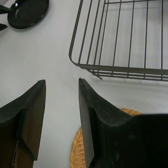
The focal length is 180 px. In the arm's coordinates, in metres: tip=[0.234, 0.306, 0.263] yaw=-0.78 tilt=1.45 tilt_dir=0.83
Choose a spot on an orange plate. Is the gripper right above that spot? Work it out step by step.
Orange plate: at (75, 152)
Going straight down, the gripper lands at: (111, 132)
Gap right in the picture ≈ -0.065 m
Gap up in the picture ≈ -0.031 m
Picture right, in the arm's axes = (cos(yaw), sin(yaw)) = (cos(-0.78), sin(-0.78)) = (0.711, -0.703)
Picture up, in the arm's axes = (-sin(yaw), cos(yaw)) = (0.703, 0.711)
Move = gap right * picture right + gap up * picture up = -0.065 * (0.711, -0.703) + (-0.031) * (0.703, 0.711) = (-0.068, 0.024) m
Target = tip + move = (0.234, 0.306) + (-0.068, 0.024) = (0.166, 0.330) m
Distance to move = sqrt((-0.068)^2 + 0.024^2) = 0.072 m
Lined up (within 0.02 m)? 0.072 >= 0.02, so no
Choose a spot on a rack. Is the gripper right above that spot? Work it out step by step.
Rack: at (140, 17)
Going straight down, the gripper lands at: (111, 132)
Gap right in the picture ≈ 0.104 m
Gap up in the picture ≈ 0.241 m
Picture right, in the arm's axes = (cos(yaw), sin(yaw)) = (cos(-0.78), sin(-0.78)) = (0.711, -0.703)
Picture up, in the arm's axes = (-sin(yaw), cos(yaw)) = (0.703, 0.711)
Move = gap right * picture right + gap up * picture up = 0.104 * (0.711, -0.703) + 0.241 * (0.703, 0.711) = (0.243, 0.098) m
Target = tip + move = (0.234, 0.306) + (0.243, 0.098) = (0.477, 0.404) m
Distance to move = sqrt(0.243^2 + 0.098^2) = 0.262 m
Lined up (within 0.02 m)? 0.262 >= 0.02, so no
